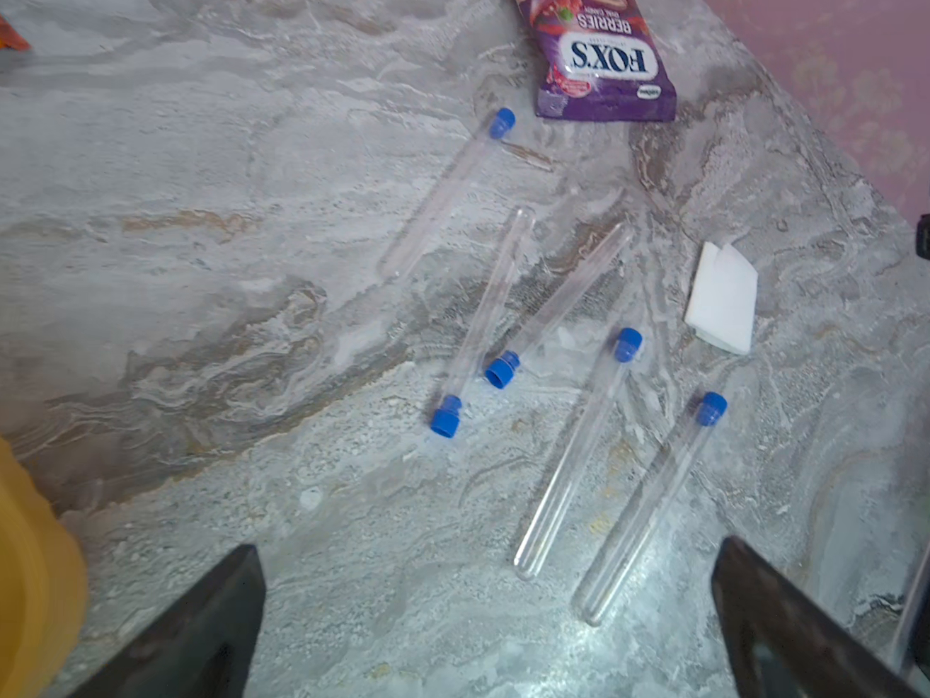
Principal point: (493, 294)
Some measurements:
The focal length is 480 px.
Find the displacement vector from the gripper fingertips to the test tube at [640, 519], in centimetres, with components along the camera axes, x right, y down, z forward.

(9.2, 8.0, 19.7)

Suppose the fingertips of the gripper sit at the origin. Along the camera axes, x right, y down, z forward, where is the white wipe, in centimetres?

(17.6, -3.6, 27.2)

